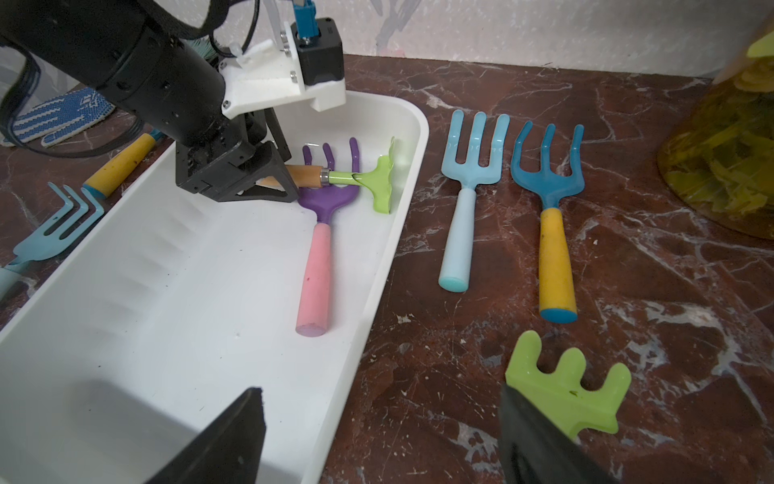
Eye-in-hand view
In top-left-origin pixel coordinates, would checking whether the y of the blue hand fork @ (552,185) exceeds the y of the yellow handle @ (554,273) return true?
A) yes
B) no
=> B)
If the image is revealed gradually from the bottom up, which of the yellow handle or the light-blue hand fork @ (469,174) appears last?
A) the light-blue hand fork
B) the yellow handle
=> A)
